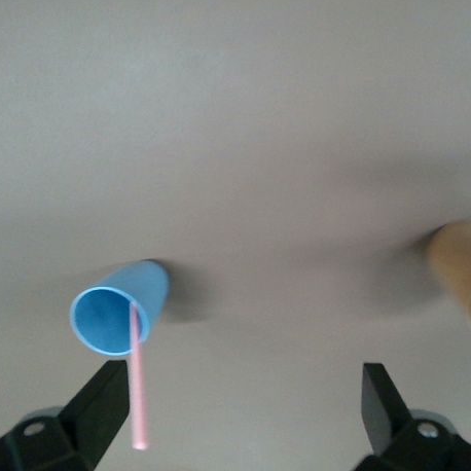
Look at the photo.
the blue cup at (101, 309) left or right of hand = left
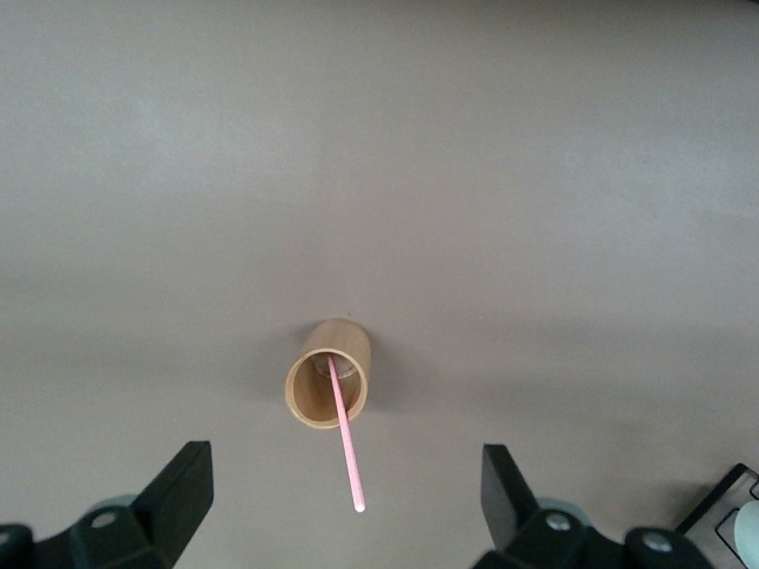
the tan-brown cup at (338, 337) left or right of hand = left
